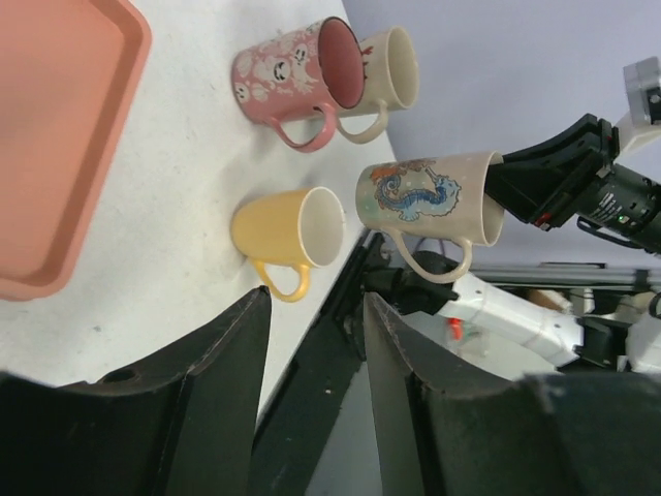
Operator: Slicing the image top to bottom at a point between the cream mug at (423, 196) and the yellow mug at (292, 229), would the cream mug at (423, 196) be in the right or left half?
Robot: Right
Operator: If the cream mug at (423, 196) is struck on the side facing toward the yellow mug at (292, 229), which way does it get knocked from the camera's view, left or right?
Robot: Right
